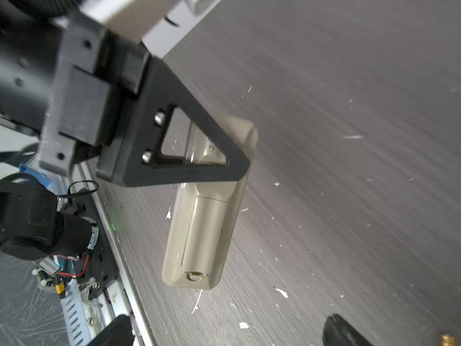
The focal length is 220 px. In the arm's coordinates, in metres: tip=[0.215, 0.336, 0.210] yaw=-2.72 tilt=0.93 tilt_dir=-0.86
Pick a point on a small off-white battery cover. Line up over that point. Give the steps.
Small off-white battery cover: pixel (207, 202)
Going straight down, the gripper lands at: (286, 310)
Offset right in the image ≈ -0.027 m
Offset up in the image ≈ 0.070 m
Image right, in the arm's axes = (cos(yaw), sin(yaw)) = (cos(-2.72), sin(-2.72)) = (-0.912, -0.409)
Image up, in the arm's axes = (-sin(yaw), cos(yaw)) = (0.409, -0.912)
Move = offset right · image right + offset up · image up = -0.027 · (-0.912, -0.409) + 0.070 · (0.409, -0.912) = (0.053, -0.053) m
Target = tip + move = (0.215, 0.336) + (0.053, -0.053) = (0.268, 0.283) m
Length of the move = √(0.053² + (-0.053)²) = 0.075 m
Lined up before the move (within 0.02 m)? 0.075 ≥ 0.02, so no
